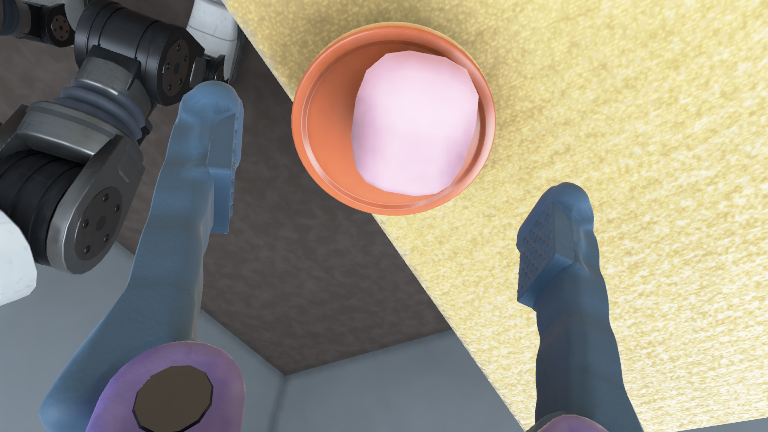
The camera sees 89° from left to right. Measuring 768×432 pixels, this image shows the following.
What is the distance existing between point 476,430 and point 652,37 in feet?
4.280

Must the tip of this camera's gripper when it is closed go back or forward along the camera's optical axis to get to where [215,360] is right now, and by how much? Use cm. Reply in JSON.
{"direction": "back", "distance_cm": 7.7}

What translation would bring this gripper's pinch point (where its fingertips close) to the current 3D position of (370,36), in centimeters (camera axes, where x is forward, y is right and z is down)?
(2.4, -0.9, -5.7)

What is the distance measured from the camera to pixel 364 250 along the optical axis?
132.0cm

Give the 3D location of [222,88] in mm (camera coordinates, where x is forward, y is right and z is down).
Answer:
(111, -46, -36)

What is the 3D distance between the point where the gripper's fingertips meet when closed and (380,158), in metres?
0.011

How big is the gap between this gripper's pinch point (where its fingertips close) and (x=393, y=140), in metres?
0.011

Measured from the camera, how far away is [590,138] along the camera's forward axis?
240 mm

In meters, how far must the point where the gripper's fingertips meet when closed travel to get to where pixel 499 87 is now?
0.122

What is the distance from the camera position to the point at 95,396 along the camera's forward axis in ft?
0.173

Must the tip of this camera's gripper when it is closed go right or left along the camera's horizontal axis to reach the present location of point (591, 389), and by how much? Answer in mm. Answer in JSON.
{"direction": "right", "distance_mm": 37}

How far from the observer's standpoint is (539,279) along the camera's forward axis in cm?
11.1

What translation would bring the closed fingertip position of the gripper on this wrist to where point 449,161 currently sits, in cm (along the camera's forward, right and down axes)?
(0.9, 2.0, -0.4)

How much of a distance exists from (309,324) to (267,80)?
989mm

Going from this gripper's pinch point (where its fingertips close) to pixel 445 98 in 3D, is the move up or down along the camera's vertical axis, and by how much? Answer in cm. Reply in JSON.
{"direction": "up", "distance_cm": 2.4}

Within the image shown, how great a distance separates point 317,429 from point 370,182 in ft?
5.386

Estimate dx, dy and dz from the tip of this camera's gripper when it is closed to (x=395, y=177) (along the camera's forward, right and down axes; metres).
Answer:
(0.013, 0.001, 0.002)

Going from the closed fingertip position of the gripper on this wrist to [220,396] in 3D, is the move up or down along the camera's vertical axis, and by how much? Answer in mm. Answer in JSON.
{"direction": "down", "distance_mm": 41}

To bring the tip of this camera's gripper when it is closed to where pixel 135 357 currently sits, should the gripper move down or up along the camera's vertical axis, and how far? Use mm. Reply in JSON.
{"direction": "down", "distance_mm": 36}

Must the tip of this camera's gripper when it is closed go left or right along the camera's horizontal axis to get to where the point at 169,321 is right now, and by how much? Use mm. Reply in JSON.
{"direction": "left", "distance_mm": 38}
